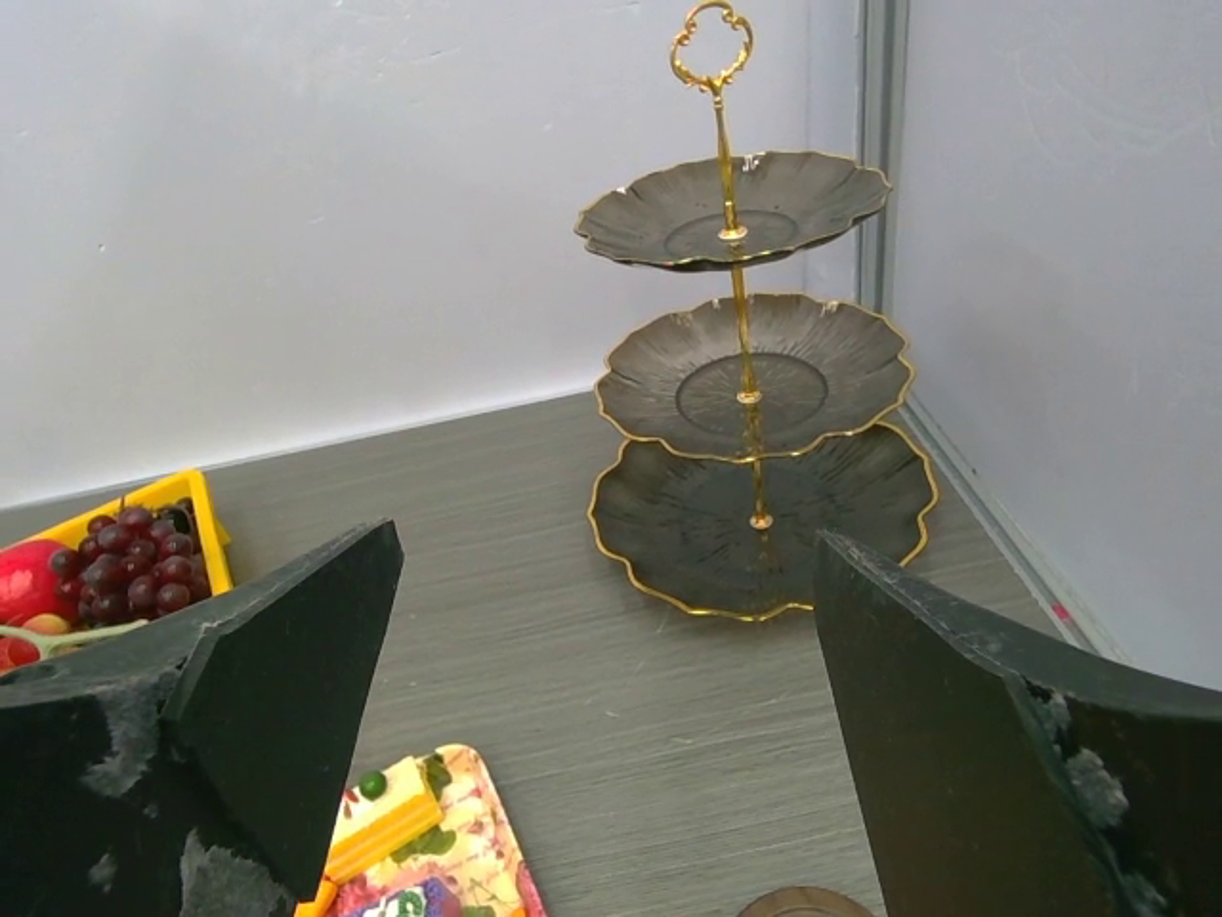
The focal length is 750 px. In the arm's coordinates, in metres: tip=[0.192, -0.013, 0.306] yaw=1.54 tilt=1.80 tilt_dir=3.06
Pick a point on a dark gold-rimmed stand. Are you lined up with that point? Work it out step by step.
Dark gold-rimmed stand: at (749, 402)
Going straight down, the gripper lands: below the picture
Offset right in the picture: about 0.057 m
Offset up in the picture: about 0.310 m
Picture right, in the arm's axes = (cos(yaw), sin(yaw)) = (cos(1.54), sin(1.54)) = (0.031, 1.000)
Picture up, in the arm's axes = (-sin(yaw), cos(yaw)) = (-1.000, 0.031)
Move = offset right * picture right + offset up * picture up = 0.057 * (0.031, 1.000) + 0.310 * (-1.000, 0.031) = (-0.308, 0.067) m
Goal = tip + move = (0.192, -0.013) + (-0.308, 0.067) = (-0.116, 0.054) m
Distance to move = sqrt((-0.308)^2 + 0.067^2) = 0.315 m
Lined up (within 0.02 m)? 0.315 >= 0.02, so no
